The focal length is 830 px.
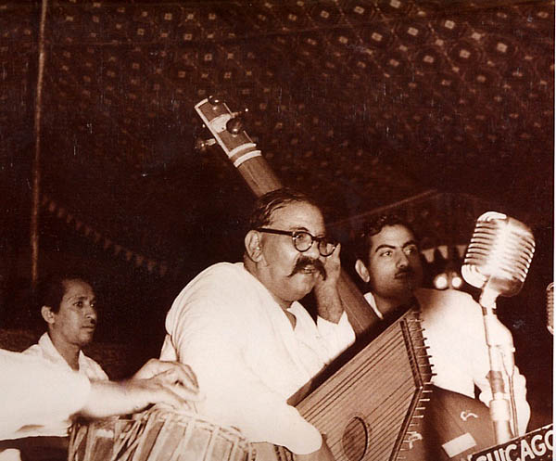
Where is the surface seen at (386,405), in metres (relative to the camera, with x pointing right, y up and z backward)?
(0.50, -0.80, -3.78)

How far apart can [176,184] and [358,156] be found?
35.9 inches

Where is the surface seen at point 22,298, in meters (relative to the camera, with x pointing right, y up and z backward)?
(-1.21, -0.32, -3.93)

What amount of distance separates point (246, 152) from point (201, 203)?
0.34m

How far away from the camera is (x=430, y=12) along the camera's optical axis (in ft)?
13.6

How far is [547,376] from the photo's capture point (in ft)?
12.8

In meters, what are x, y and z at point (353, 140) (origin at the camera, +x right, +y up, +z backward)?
(0.38, 0.45, -4.13)

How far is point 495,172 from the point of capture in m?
4.11

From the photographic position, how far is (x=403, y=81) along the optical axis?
4.15 meters

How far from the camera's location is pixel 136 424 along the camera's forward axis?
3.72 m

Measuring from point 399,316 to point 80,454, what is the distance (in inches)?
62.9

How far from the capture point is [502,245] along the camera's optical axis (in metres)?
4.00

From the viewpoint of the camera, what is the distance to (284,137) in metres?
4.13

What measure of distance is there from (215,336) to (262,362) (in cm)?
25

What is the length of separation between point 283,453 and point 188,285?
90 cm

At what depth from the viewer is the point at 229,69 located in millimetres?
4176

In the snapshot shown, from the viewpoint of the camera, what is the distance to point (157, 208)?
4.05 m

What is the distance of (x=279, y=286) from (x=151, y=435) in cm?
91
